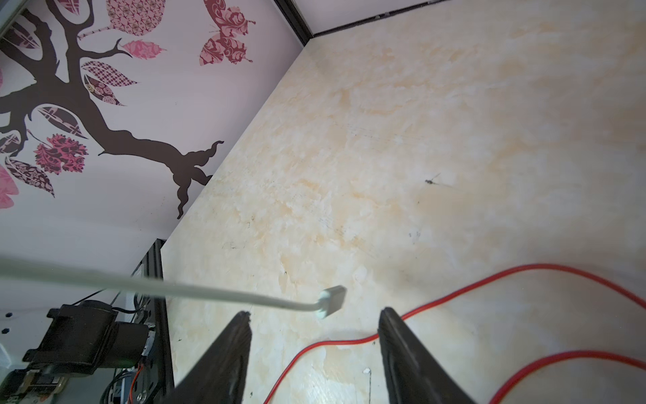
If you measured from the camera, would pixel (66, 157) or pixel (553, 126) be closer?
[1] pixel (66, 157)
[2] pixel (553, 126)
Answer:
[2]
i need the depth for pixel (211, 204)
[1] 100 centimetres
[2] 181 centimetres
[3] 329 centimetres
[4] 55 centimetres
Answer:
[4]
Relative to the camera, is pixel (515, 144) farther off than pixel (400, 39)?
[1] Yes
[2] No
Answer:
[2]
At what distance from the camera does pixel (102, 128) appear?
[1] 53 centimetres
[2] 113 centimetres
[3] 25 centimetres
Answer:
[1]
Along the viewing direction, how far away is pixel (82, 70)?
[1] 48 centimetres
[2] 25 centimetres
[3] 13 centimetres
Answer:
[1]
